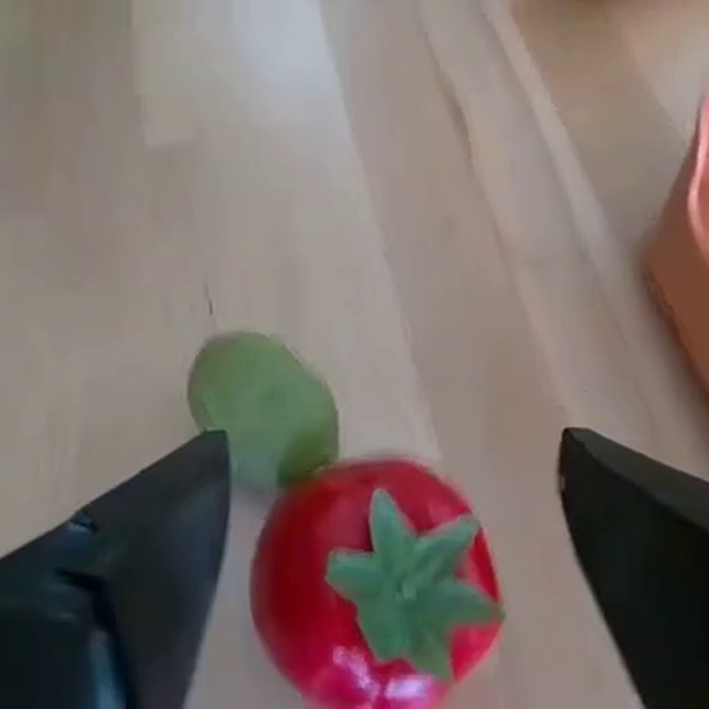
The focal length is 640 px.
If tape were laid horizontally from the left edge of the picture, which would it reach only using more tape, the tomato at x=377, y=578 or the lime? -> the tomato
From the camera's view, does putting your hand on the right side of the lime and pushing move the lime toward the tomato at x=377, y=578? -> no
